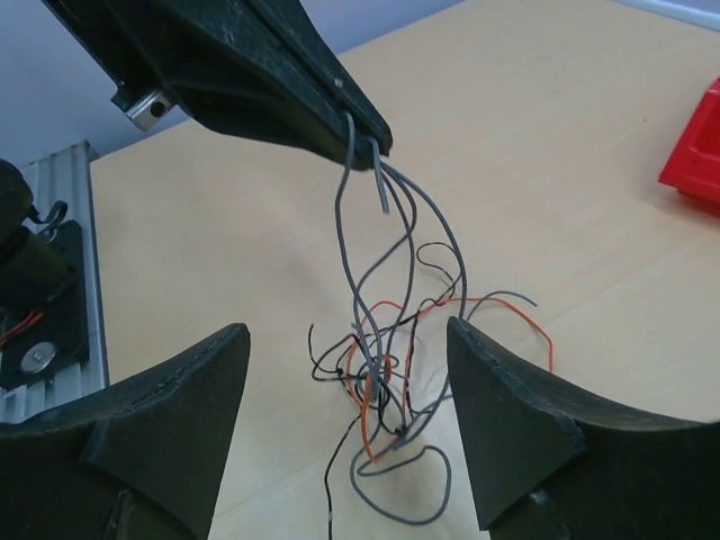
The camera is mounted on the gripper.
From the viewpoint of this photo, the spot at (x=300, y=296) is 14.3 in away.
Seen from the camera, the spot at (x=621, y=334) lies at a depth of 11.4 in.
Comparing the spot at (x=106, y=212) and the spot at (x=280, y=287), the smaller distance from the camera belongs to the spot at (x=280, y=287).
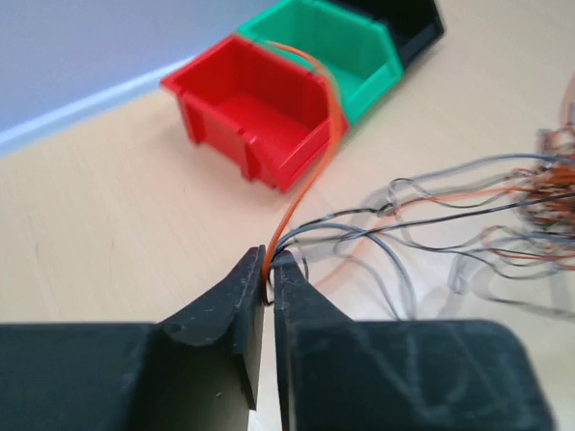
From the viewpoint of this photo, the spot at (x=371, y=39) is 18.5 in away.
Seen from the camera, the spot at (x=365, y=28) lies at a depth of 18.3 in.
Comparing the spot at (x=450, y=306) and the spot at (x=248, y=85), the smaller distance from the camera belongs to the spot at (x=450, y=306).
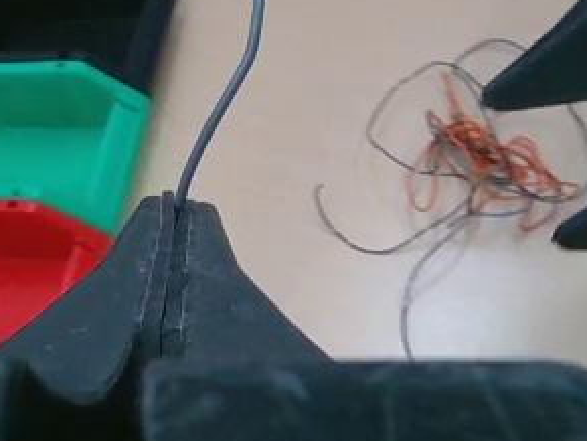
From the viewpoint of this photo, the spot at (x=583, y=245) is 12.3 in away.
Seen from the camera, the spot at (x=278, y=57) lies at a depth of 25.8 in.
Comparing the spot at (x=334, y=294) and the spot at (x=549, y=102), the smaller distance from the camera belongs to the spot at (x=549, y=102).
